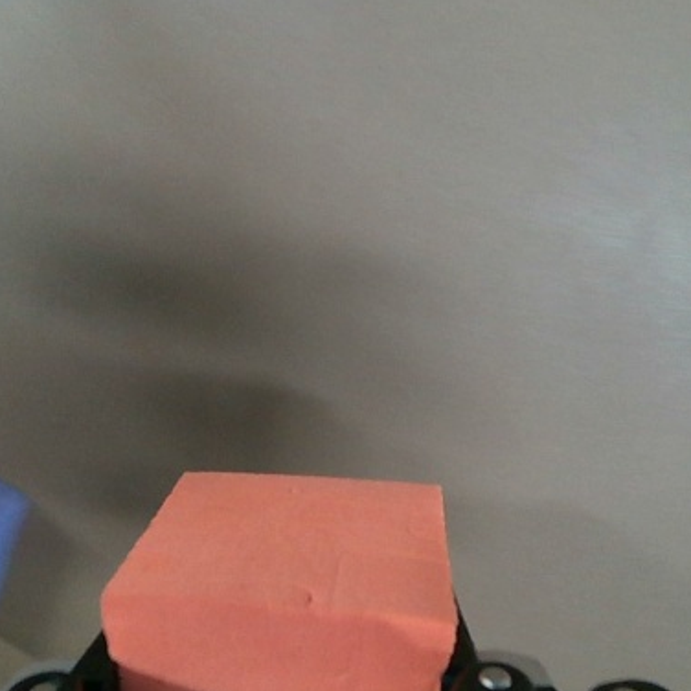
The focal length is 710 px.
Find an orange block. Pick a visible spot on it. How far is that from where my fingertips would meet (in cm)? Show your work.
Where the fingertips would meet: pixel (292, 607), depth ≈ 16.4 cm
Orange block: pixel (280, 612), depth ≈ 12.2 cm
Forward = object depth − fingertip depth = 12.2 − 16.4 = -4.2 cm
Right of the fingertips ≈ 0.1 cm
Down from the fingertips ≈ -1.4 cm
Total distance = √(forward² + right² + down²) = √((-4.2)² + 0.1² + (-1.4)²) = 4.4 cm
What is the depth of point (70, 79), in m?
0.279
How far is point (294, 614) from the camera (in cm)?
12.2
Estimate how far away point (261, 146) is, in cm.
26.9
